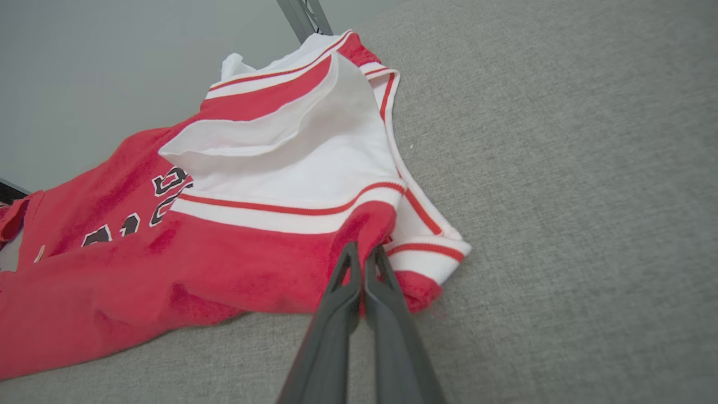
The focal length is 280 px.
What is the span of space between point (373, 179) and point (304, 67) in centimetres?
15.8

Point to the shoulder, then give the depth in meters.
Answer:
[367,246], 0.095 meters

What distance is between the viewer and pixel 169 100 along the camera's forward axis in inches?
23.66

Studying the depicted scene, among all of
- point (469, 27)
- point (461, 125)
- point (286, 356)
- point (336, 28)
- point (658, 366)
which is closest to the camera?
point (658, 366)

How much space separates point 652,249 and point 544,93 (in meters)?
0.086

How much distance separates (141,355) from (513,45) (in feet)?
0.887

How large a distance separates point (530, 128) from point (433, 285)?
0.088 meters

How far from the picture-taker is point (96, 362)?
152 mm

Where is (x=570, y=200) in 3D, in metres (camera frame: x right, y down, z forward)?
(0.080, -0.009, 0.103)

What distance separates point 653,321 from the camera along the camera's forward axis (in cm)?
7.9

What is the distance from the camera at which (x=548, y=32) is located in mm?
155

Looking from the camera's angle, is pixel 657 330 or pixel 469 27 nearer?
pixel 657 330

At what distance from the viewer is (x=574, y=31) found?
14.9 cm

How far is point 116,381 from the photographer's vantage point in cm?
13.9

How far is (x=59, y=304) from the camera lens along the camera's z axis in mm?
156

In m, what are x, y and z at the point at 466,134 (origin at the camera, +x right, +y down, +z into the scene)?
(0.053, -0.045, 0.136)

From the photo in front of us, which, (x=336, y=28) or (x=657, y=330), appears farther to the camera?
(x=336, y=28)

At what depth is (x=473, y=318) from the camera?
0.316 feet
